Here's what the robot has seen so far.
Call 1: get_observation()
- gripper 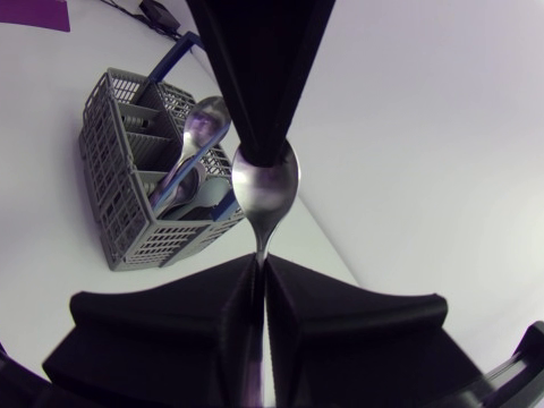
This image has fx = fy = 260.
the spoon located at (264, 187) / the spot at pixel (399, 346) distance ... 2.9 inches
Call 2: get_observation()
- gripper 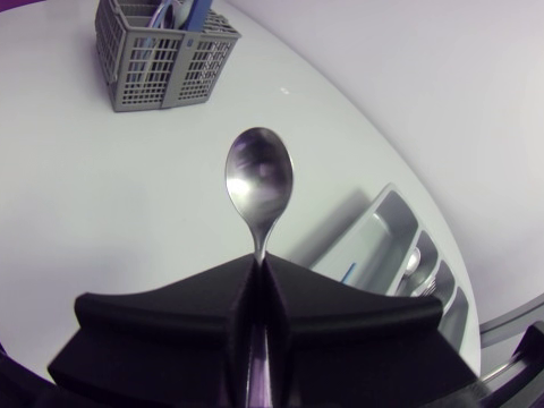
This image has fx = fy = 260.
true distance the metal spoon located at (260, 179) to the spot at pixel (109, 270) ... 6.6 inches
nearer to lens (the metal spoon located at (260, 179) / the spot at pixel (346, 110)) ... the metal spoon located at (260, 179)
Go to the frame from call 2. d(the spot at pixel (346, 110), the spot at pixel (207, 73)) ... 16.6 inches
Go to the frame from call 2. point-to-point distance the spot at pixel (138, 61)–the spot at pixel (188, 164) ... 5.3 inches
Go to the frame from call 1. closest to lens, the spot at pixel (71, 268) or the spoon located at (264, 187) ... the spoon located at (264, 187)
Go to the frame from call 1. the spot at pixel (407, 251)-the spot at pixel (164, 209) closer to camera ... the spot at pixel (164, 209)
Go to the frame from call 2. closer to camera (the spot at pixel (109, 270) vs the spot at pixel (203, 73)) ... the spot at pixel (109, 270)
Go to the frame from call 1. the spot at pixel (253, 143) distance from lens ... 3.6 inches
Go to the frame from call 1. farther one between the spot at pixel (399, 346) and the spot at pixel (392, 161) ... the spot at pixel (392, 161)
